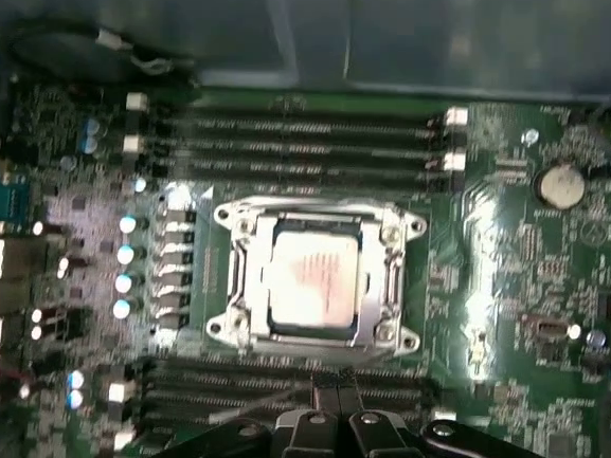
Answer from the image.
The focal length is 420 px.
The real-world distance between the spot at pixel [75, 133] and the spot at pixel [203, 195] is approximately 2.9 inches.
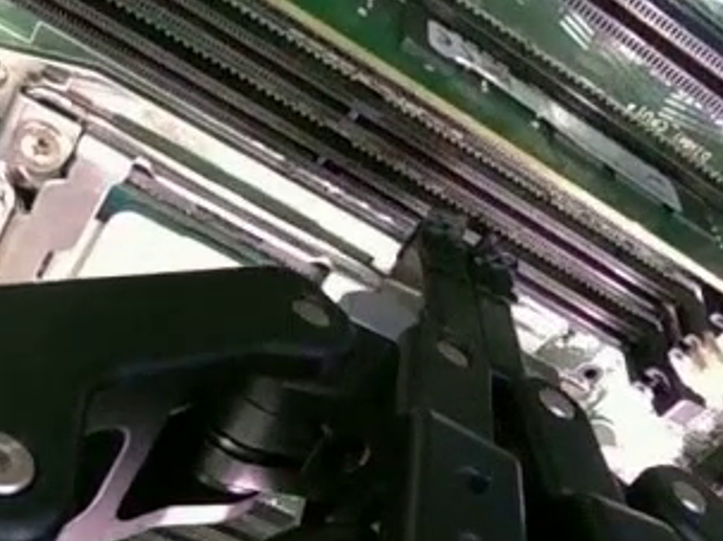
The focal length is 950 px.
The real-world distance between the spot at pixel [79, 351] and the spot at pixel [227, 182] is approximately 3.3 inches.
